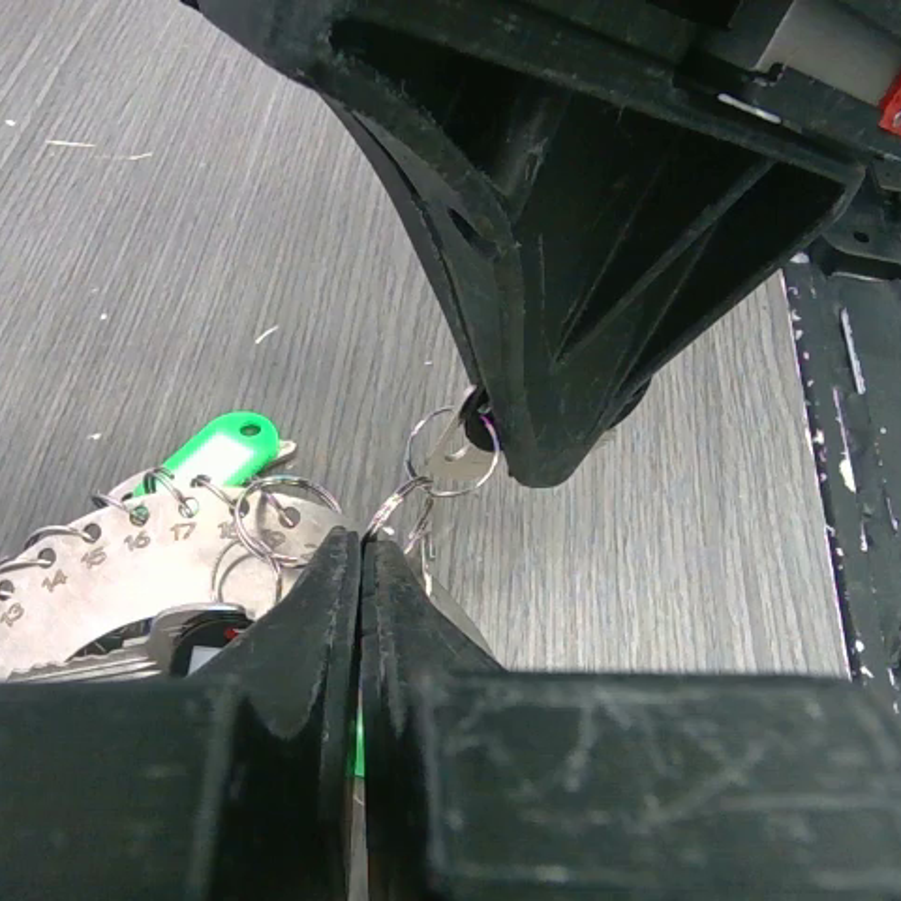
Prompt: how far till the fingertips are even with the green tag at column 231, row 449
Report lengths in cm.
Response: 6.1cm

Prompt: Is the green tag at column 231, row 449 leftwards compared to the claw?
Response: yes

